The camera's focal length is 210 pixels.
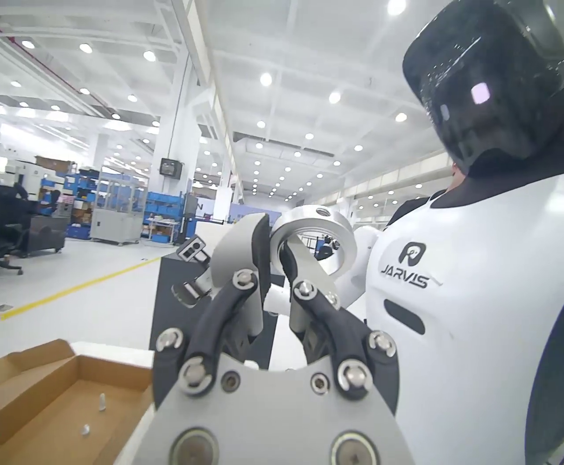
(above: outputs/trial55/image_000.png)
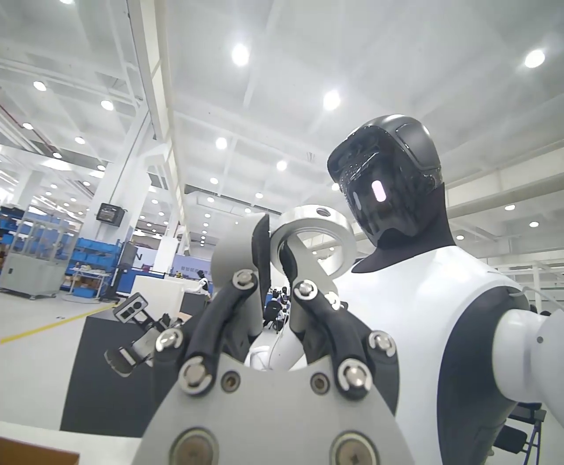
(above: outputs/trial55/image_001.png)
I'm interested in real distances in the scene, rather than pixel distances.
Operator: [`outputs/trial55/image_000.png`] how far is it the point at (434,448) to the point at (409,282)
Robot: About 0.6 ft, straight-line.
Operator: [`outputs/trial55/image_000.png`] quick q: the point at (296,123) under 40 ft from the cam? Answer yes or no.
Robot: Yes
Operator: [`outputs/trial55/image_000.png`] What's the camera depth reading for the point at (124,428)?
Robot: Estimated at 1.2 ft.
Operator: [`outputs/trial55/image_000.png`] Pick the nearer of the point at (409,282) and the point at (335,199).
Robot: It looks like the point at (409,282) is nearer.
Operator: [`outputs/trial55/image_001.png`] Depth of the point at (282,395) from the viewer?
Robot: It's roughly 0.2 ft from the lens.
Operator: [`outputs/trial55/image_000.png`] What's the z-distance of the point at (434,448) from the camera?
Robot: It's roughly 0.7 ft from the lens.
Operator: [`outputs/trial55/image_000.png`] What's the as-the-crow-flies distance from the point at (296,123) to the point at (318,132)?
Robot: Roughly 2.3 ft.
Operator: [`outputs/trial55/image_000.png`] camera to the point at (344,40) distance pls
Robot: 11.6 ft or so.
